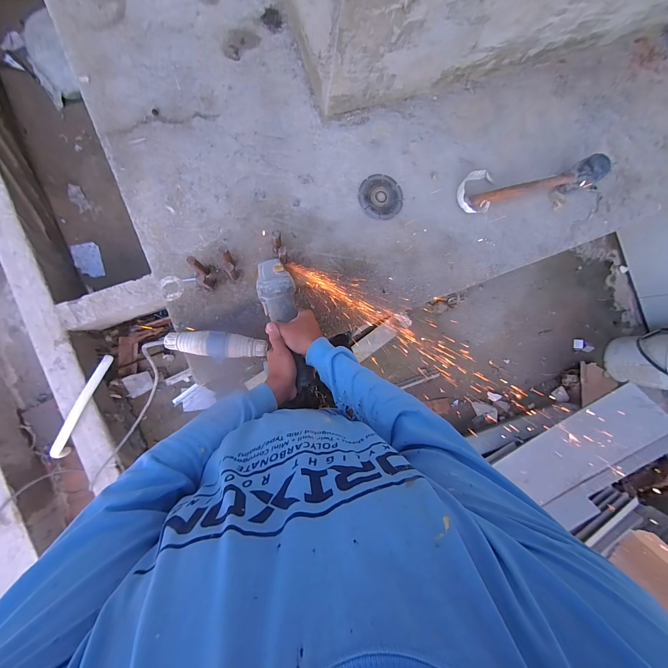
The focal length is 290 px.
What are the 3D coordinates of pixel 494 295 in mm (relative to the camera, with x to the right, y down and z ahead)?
(786, -190, 1396)

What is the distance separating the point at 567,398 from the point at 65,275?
2.331 m

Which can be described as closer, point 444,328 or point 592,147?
point 592,147

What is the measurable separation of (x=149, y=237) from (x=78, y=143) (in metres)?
1.144

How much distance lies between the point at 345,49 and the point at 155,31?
431 mm

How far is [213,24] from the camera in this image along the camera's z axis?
2.007 ft

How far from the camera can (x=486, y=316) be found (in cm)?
142.1

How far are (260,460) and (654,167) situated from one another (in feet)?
3.808

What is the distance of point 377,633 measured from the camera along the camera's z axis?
14.9 centimetres

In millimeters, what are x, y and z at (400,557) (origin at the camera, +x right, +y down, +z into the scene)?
(43, 146, 187)

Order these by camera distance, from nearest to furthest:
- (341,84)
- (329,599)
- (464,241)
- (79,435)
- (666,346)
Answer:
(329,599) < (341,84) < (464,241) < (79,435) < (666,346)

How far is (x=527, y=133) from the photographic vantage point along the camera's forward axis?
704mm

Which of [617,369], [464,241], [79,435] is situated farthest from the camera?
[617,369]

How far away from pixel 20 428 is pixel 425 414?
1637 mm

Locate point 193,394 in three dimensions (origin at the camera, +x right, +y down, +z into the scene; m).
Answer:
(-0.643, 0.277, 1.307)

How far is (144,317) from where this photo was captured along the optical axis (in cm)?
117.8

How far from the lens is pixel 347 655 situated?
0.143 meters

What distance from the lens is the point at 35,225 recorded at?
1.101 m

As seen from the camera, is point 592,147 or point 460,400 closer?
point 592,147

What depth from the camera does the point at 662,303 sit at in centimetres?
129.4

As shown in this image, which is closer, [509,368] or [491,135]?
[491,135]

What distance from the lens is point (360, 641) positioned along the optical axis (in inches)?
5.80

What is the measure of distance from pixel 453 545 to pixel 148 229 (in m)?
0.721
